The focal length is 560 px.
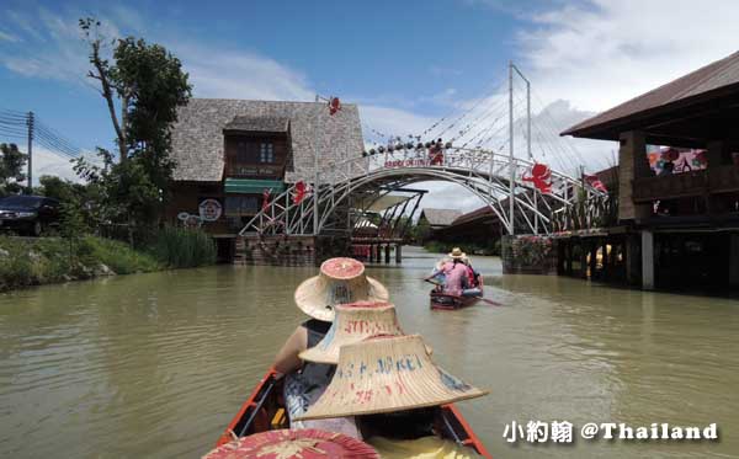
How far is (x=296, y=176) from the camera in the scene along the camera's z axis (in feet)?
121

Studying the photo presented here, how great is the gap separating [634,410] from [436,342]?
12.5 ft

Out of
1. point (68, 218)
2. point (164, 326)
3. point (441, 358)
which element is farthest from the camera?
point (68, 218)

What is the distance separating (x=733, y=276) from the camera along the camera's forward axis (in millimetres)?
17234

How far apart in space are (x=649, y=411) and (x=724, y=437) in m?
0.79

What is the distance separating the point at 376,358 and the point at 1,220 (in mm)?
20801

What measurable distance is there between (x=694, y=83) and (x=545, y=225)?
34.4ft

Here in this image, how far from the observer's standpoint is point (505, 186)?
26.4 m

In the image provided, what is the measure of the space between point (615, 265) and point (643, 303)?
744 cm

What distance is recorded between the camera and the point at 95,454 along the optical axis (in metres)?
4.49

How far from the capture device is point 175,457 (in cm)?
446

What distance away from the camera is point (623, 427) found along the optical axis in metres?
5.16

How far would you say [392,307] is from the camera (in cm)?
375

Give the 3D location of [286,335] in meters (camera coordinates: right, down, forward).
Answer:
(-1.43, 1.82, 9.61)

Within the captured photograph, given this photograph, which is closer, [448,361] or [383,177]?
[448,361]

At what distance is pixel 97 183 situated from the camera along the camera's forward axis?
26719mm

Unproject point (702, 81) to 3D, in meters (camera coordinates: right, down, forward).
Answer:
(8.52, -3.78, 14.30)

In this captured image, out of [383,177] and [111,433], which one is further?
[383,177]

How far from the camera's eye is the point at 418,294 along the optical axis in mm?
17312

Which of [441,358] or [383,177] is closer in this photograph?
[441,358]

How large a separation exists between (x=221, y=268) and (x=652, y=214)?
21.3m

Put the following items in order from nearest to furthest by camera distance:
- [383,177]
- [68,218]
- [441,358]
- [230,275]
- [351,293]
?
[351,293]
[441,358]
[68,218]
[230,275]
[383,177]

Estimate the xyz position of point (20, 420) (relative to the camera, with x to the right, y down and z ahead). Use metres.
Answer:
(-3.30, 1.81, 5.29)
